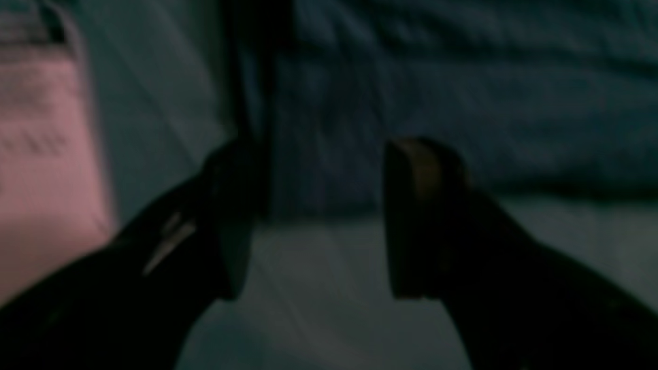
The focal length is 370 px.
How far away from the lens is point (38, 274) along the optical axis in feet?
0.444

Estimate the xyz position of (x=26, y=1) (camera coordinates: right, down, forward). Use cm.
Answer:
(-12.3, -7.5, 15.3)

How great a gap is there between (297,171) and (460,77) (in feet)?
0.358

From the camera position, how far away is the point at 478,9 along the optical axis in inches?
8.59

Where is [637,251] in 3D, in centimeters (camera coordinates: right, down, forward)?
(19.9, 4.3, 23.2)

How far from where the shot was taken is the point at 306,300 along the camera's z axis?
17.6 centimetres

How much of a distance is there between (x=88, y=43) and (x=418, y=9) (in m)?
0.165

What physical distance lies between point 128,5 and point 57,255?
0.113 m

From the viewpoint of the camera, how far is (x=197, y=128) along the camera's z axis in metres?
0.173

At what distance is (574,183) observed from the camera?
0.224 meters

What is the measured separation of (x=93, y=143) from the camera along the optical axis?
0.480 ft

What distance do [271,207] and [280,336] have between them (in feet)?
0.198

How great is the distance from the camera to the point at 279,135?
0.594 feet

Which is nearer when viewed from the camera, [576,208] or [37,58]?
[37,58]

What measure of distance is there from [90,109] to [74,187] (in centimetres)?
3.2

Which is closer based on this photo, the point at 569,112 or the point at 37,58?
the point at 37,58

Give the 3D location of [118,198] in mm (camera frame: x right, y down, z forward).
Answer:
(-91, 6, 161)

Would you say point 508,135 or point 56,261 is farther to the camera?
point 508,135

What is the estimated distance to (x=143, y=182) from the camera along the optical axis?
164 millimetres

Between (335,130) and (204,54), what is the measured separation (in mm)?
71

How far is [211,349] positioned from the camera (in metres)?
0.163
